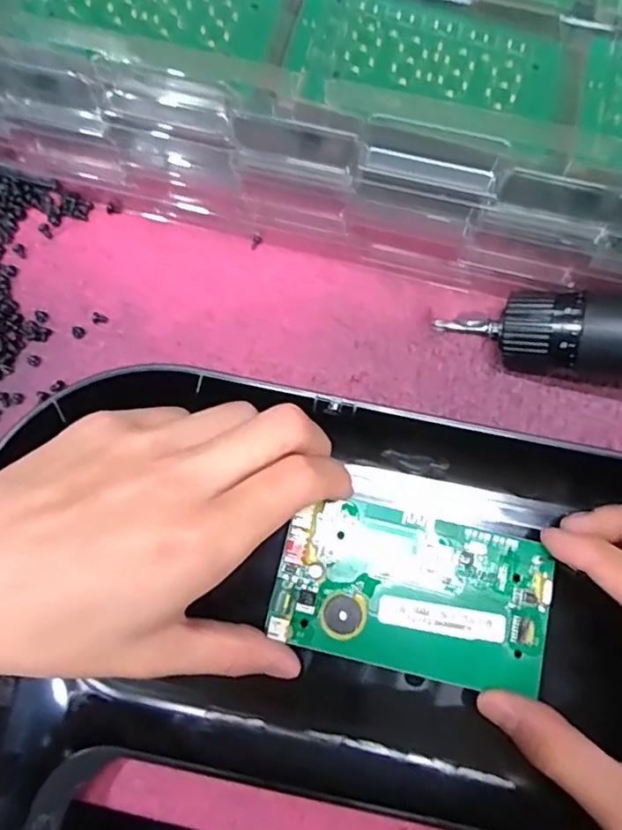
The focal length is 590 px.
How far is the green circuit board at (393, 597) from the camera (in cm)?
23.2
